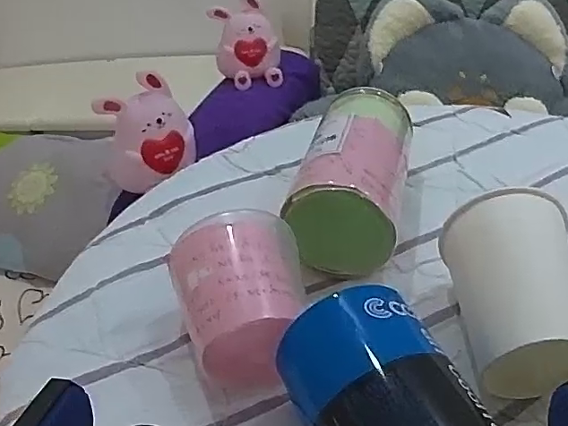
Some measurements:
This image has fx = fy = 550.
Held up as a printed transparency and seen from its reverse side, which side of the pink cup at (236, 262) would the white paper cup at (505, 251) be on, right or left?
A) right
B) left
B
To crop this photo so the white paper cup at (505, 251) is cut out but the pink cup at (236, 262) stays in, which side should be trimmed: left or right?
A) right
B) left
A
